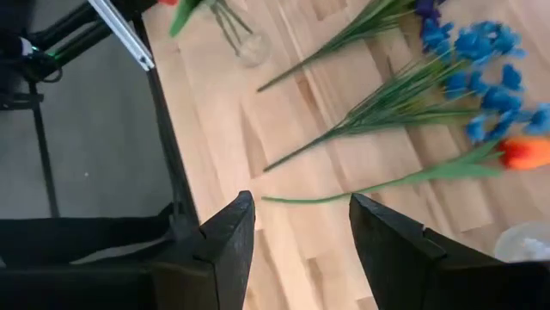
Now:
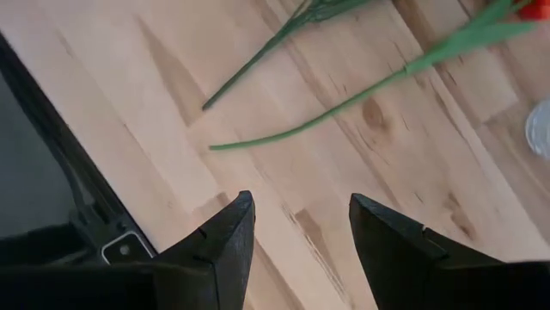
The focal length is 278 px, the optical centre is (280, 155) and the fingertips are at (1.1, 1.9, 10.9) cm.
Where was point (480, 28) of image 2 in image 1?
[466, 165]
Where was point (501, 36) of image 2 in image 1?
[480, 174]
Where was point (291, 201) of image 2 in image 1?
[306, 250]
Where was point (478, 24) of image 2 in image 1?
[463, 161]
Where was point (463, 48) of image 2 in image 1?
[449, 175]
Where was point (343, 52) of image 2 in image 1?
[364, 157]
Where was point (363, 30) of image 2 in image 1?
[380, 145]
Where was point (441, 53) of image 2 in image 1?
[435, 174]
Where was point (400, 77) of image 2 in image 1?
[403, 182]
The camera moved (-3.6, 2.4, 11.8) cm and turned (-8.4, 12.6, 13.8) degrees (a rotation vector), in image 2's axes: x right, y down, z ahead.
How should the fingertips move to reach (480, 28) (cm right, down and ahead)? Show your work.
Same point in image 1: (466, 165)
Lens distortion: small
Corrected for the turn = (466, 165) rotated by (8.4, -12.6, -13.8) degrees = (383, 92)
Parallax in x = 383 - 480 = -97 px
Pixels from centre = 383 - 280 = 103 px
Depth = (focal length * move right - pixels from centre * move ahead) / parallax = (278 * (-3.6) - 103 * 11.8) / (-97) = (-1000.8 - 1215.4) / (-97) = -2216.2 / (-97) = 22.8 cm
Right of the camera: about 16.6 cm
Down from the camera: about -10.6 cm
From the fingertips = (right, down, depth) - fingertips = (16.6, -10.6, 22.8) - (1.1, 1.9, 10.9) = (15.5, -12.5, 11.9) cm
Between the fingers? no
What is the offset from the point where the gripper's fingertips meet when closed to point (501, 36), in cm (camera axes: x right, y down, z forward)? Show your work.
Same point in image 1: (480, 174)
Lens distortion: small
Corrected for the turn = (480, 174) rotated by (8.4, -12.6, -13.8) degrees = (395, 97)
Parallax in x = 395 - 501 = -106 px
Pixels from centre = 395 - 280 = 115 px
Depth = (focal length * move right - pixels from centre * move ahead) / parallax = (278 * (-3.6) - 115 * 11.8) / (-106) = (-1000.8 - 1357) / (-106) = -2357.8 / (-106) = 22.2 cm
Right of the camera: about 17.8 cm
Down from the camera: about -9.7 cm
From the fingertips = (right, down, depth) - fingertips = (17.8, -9.7, 22.2) - (1.1, 1.9, 10.9) = (16.7, -11.6, 11.3) cm
Between the fingers? no
